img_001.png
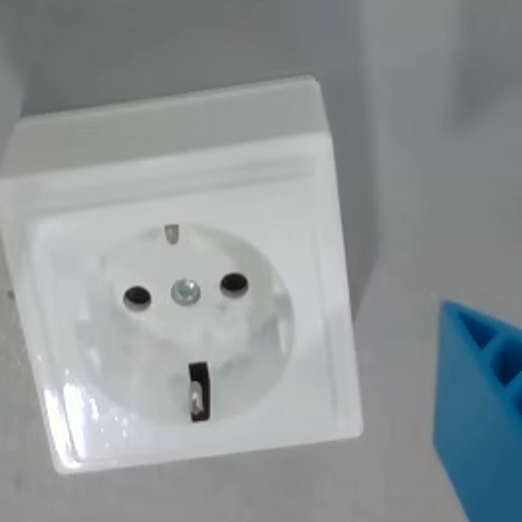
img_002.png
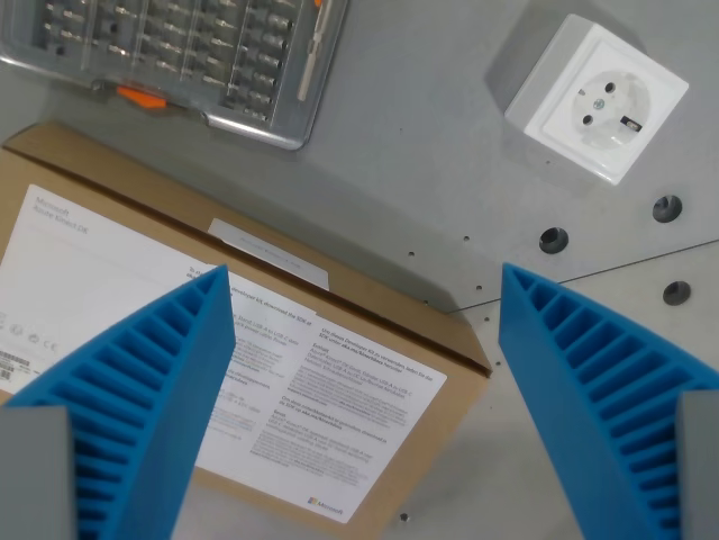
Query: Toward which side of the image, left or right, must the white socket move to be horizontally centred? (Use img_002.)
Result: Left
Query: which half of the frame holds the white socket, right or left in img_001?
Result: Left
